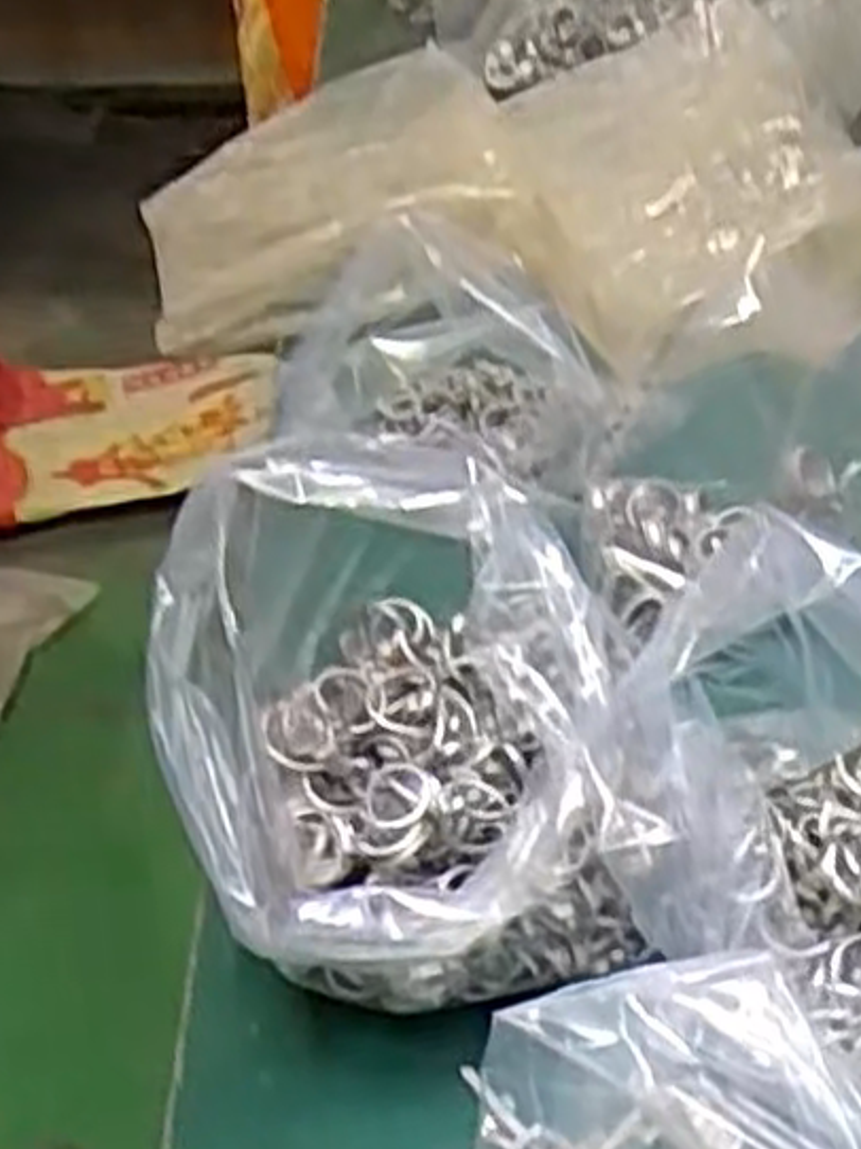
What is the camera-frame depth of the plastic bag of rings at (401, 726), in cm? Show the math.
Edges: (405, 438), (405, 1014)
Physical size parallel to the image plane ≈ 17.3 cm
Apparent size = 1014 − 438 = 576 px
Focal length ≈ 1500 px
Distance from the camera = focal length × physical size ÷ apparent size = 1500 × 17.3 ÷ 576 = 45.1 cm
